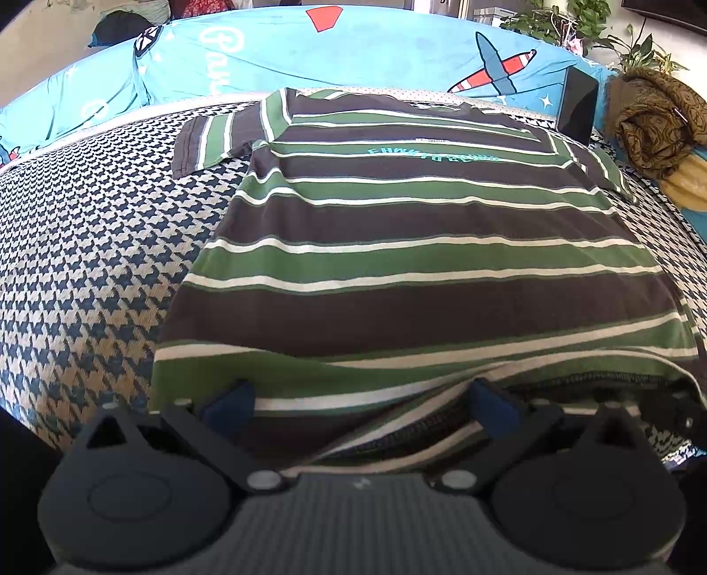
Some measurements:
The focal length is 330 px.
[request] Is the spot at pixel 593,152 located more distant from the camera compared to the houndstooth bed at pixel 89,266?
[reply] Yes
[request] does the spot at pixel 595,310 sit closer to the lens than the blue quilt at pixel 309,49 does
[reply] Yes
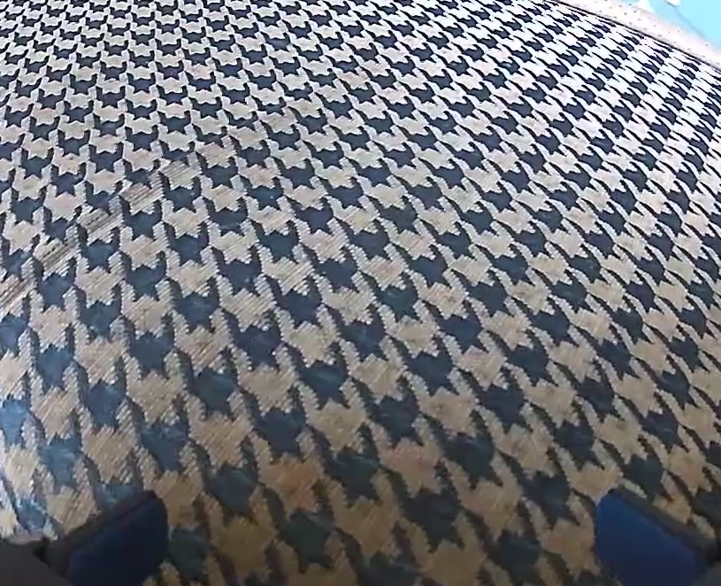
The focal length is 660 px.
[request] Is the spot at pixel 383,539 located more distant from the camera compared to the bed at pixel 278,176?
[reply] No
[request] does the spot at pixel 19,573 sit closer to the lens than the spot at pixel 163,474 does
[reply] Yes
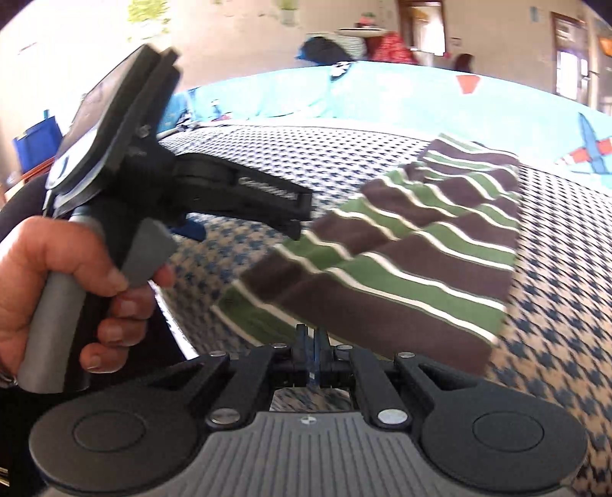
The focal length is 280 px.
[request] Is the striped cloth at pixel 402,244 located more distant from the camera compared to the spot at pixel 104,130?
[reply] Yes
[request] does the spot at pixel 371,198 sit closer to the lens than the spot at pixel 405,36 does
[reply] Yes
